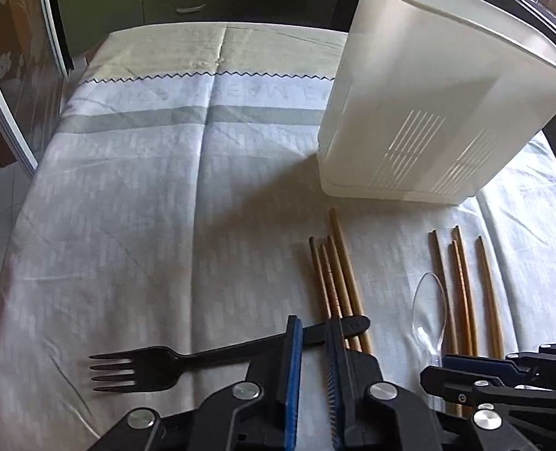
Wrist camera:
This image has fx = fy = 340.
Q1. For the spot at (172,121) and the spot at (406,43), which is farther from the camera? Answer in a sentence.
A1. The spot at (172,121) is farther.

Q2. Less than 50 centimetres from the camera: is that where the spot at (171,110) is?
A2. yes

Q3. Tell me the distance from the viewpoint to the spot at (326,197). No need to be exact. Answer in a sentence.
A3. It's roughly 24 centimetres from the lens.

